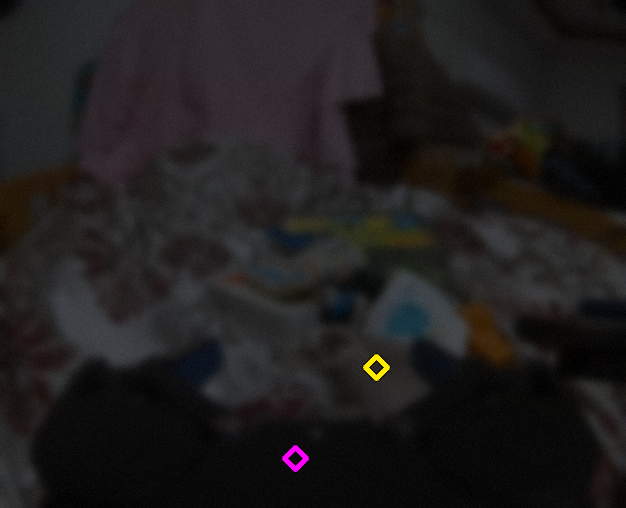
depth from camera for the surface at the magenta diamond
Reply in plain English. Approximately 5.0cm.
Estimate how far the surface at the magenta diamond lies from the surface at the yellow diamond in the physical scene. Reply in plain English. My estimate is 22.8cm.
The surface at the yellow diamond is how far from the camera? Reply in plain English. I'd say 26.2cm.
